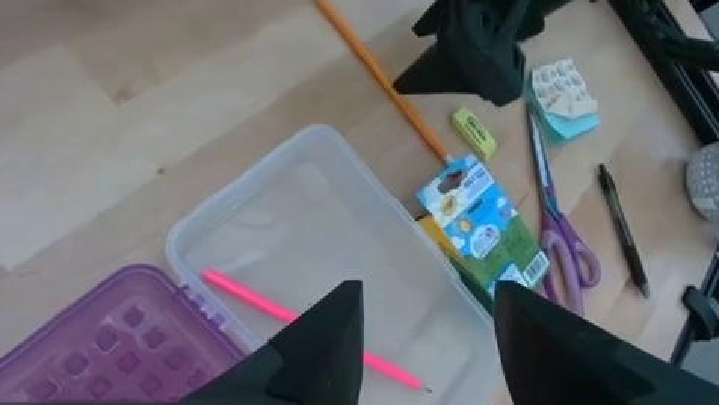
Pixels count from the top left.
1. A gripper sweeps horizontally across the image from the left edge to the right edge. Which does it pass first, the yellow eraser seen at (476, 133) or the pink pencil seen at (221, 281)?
the pink pencil
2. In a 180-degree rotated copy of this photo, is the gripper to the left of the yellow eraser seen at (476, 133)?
no
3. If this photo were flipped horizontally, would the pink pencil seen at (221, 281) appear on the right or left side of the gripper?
right
